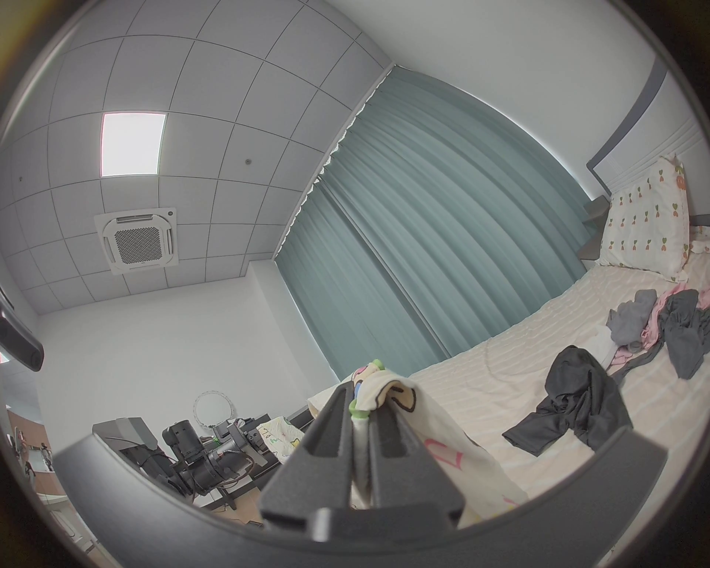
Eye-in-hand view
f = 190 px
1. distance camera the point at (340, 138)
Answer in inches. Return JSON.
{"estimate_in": 76.8}
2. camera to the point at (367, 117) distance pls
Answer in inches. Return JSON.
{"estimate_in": 66.9}
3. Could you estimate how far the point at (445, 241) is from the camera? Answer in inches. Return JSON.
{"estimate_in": 57.9}
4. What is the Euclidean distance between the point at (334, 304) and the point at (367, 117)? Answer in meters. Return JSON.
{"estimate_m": 2.262}
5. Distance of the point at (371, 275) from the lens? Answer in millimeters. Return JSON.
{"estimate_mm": 2001}
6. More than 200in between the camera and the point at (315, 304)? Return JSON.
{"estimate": false}
